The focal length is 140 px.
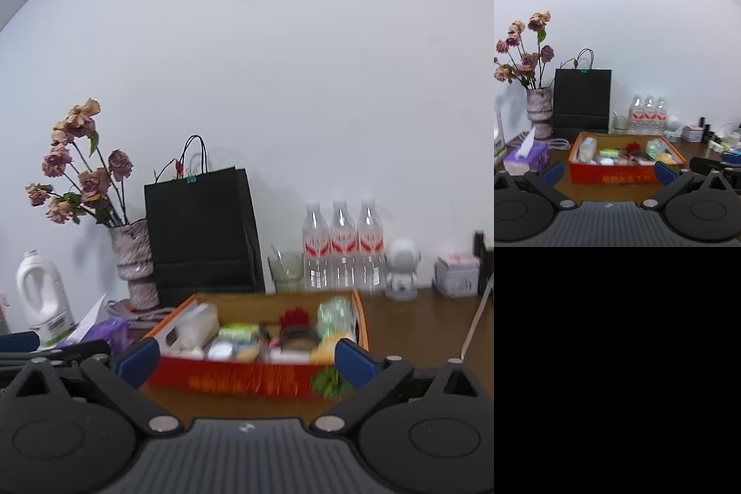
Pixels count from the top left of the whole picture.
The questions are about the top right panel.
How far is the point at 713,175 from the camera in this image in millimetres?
75

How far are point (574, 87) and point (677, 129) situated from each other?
608mm

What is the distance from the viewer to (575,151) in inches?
16.32

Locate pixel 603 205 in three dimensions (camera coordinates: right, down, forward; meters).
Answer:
(-0.006, 0.038, 0.058)

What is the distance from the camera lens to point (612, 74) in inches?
26.52

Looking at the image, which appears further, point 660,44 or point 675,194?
point 660,44

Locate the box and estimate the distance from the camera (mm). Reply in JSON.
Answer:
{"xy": [625, 174], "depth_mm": 363}

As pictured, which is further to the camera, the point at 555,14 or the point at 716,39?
the point at 716,39

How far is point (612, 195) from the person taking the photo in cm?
32.4

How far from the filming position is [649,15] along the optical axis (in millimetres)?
596

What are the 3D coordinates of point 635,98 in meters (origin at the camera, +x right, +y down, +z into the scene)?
(0.089, -0.125, 0.694)

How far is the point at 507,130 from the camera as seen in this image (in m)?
0.691

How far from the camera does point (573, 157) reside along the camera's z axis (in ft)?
1.210

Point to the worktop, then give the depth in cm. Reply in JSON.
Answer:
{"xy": [610, 192], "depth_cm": 33.6}

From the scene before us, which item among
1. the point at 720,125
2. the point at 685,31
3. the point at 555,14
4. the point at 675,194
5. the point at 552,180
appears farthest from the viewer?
the point at 720,125

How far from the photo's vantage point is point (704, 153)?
1.929 feet

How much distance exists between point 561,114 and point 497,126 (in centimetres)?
28.5

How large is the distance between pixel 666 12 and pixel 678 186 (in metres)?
0.886

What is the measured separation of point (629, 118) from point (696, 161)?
18.65 inches
